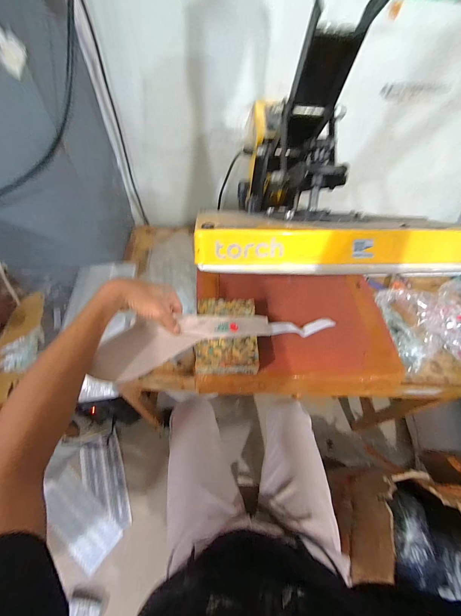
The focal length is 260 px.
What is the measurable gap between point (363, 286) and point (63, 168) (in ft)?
2.153

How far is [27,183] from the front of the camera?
50.8 centimetres

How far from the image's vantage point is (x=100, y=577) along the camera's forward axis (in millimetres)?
938

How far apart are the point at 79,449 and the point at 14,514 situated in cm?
108.5

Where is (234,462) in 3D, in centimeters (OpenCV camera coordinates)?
(1.8, 69.0, 115.9)

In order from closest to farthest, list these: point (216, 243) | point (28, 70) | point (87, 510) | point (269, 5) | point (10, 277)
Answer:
point (216, 243) → point (28, 70) → point (269, 5) → point (10, 277) → point (87, 510)

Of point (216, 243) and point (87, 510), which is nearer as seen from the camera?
point (216, 243)

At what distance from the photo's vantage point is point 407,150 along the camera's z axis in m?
0.695

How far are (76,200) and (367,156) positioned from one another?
77.7 cm

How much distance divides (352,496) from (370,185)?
98.8 cm

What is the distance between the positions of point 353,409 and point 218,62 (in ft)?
4.694

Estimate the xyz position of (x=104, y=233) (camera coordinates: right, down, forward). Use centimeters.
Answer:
(-32.2, -19.1, 66.3)

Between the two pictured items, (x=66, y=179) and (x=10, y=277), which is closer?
(x=66, y=179)

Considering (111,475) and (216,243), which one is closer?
(216,243)

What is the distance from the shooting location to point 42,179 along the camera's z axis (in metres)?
0.507

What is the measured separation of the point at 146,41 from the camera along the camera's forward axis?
0.515 meters

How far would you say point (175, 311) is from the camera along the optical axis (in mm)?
455

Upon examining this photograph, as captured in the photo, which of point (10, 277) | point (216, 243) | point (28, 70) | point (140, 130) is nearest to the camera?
point (216, 243)

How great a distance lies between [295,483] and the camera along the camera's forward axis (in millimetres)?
598

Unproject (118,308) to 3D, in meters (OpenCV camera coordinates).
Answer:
(-0.161, 0.001, 0.373)

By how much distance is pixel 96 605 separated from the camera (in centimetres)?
89.0

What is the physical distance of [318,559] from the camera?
47.6 centimetres

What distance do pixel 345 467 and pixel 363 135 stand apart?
1.249 metres
